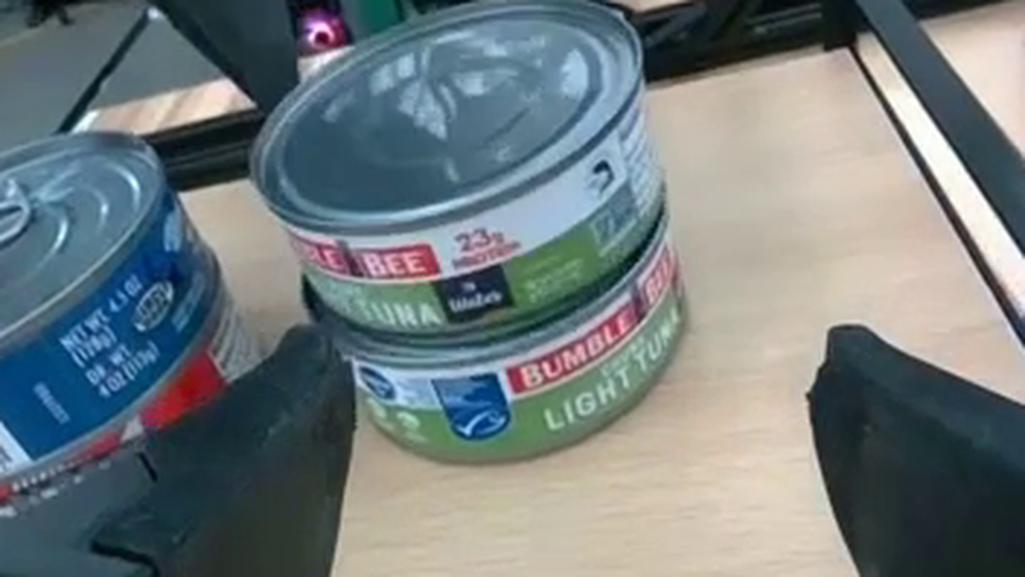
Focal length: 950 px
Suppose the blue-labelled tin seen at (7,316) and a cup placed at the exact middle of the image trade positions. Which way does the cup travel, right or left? left
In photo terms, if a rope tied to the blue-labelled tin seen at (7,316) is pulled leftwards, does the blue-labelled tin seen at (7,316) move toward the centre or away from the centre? away from the centre
